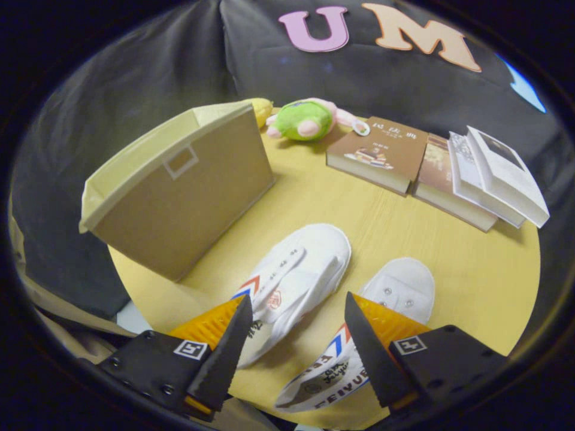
Of the plush toy at [307, 119] and the storage box at [176, 191], the more distant from the viewpoint is the plush toy.
Pixel [273, 189] lies at roughly 36.0 cm from the camera.
Going straight from pixel [273, 189] to the storage box at [176, 191] covers 18.8 cm.
